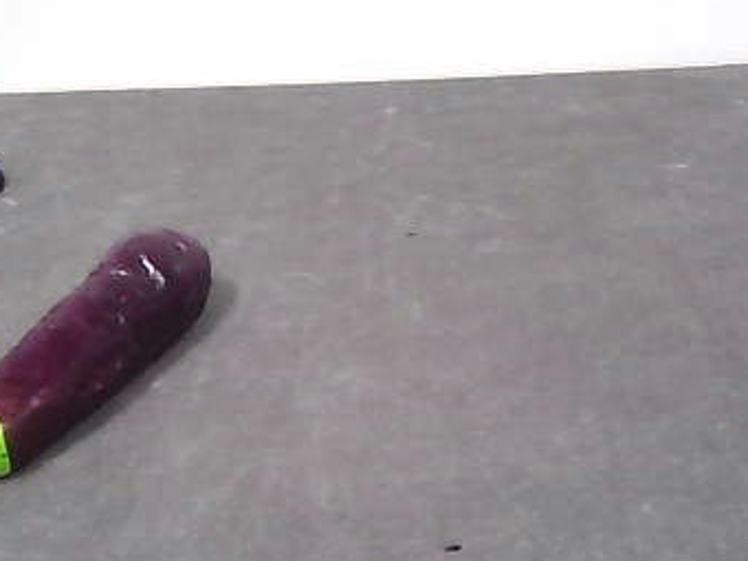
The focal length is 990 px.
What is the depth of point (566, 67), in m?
0.750
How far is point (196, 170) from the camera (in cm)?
60.0
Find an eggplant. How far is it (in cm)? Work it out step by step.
Position in the image: (148, 291)
Opposite edges: (27, 335), (96, 406)
Apparent size = √((96 − 27)² + (406 − 335)²) = 99 px
Actual size ≈ 3.6 cm
Distance from the camera = focal length × actual size ÷ apparent size = 990 × 3.6 ÷ 99 = 36.0 cm
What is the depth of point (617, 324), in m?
0.427
